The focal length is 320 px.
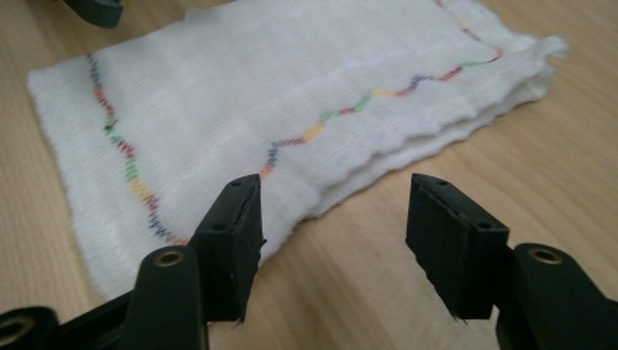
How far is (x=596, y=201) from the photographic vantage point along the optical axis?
16.2cm

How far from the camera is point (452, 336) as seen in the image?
0.127 m

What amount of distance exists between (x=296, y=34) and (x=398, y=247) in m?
0.136

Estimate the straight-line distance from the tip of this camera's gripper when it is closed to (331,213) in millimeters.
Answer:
36

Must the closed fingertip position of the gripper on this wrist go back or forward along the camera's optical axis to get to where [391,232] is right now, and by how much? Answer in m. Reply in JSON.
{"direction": "forward", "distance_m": 0.033}

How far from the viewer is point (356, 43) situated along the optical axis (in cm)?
19.1

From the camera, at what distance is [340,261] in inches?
5.39

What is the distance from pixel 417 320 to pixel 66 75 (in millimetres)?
212

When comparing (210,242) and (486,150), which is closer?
(210,242)

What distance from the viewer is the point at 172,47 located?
18.1cm

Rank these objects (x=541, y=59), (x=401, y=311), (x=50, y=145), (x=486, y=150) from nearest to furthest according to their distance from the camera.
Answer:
1. (x=401, y=311)
2. (x=50, y=145)
3. (x=486, y=150)
4. (x=541, y=59)

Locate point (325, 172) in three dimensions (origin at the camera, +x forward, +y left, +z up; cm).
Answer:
(15.3, -0.8, 0.1)

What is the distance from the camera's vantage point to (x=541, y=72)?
194 millimetres

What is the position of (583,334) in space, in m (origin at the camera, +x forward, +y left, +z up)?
(0.047, -0.041, -0.024)

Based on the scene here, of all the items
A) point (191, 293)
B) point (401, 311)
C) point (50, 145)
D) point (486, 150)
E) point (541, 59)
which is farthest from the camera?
point (541, 59)

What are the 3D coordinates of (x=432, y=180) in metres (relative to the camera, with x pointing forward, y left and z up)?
(0.095, -0.037, -0.002)

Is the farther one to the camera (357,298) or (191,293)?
(357,298)

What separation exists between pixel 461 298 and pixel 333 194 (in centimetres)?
8.3

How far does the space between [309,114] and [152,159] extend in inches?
3.20

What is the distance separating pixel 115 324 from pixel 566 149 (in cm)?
22.0

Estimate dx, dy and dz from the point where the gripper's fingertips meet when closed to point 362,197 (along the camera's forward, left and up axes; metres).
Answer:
(0.040, -0.017, -0.004)

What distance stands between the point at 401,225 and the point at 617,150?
14.1 centimetres

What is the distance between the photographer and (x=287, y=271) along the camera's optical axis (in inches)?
5.23

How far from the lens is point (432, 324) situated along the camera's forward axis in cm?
12.8

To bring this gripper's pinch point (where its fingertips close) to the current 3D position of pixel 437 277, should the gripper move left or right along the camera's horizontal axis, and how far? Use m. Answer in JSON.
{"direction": "right", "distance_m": 0.025}

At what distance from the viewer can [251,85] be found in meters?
0.174

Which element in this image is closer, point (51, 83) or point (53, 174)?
point (53, 174)
